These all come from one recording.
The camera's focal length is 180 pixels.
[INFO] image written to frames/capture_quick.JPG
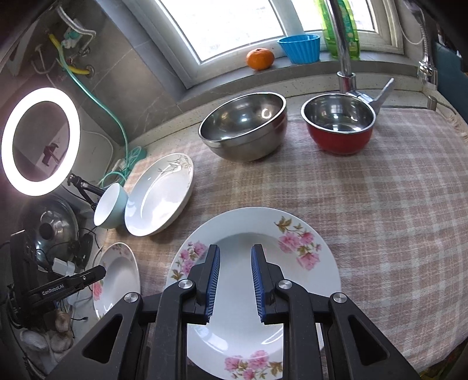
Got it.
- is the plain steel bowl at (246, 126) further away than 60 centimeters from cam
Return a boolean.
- False
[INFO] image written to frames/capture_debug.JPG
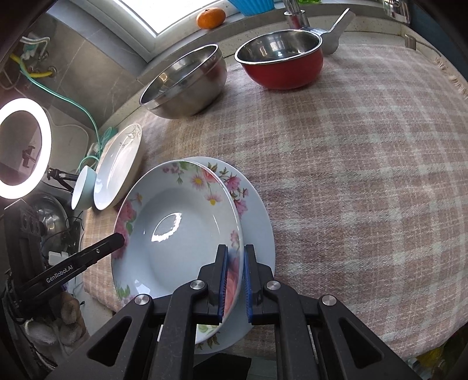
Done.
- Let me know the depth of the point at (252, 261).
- Around 9.8 centimeters.
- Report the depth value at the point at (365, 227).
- It's about 12.0 centimeters away.
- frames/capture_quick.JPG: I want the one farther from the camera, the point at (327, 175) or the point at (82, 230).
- The point at (82, 230).
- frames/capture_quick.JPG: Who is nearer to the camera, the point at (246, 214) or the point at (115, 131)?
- Should be the point at (246, 214).
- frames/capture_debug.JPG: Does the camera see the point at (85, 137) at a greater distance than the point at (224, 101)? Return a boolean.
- True
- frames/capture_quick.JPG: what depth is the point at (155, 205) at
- I'd estimate 33.7 centimeters.
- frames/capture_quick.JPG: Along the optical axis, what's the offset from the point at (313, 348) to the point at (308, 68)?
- 29.3 centimeters, approximately.
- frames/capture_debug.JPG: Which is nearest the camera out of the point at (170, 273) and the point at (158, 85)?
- It looks like the point at (170, 273) is nearer.
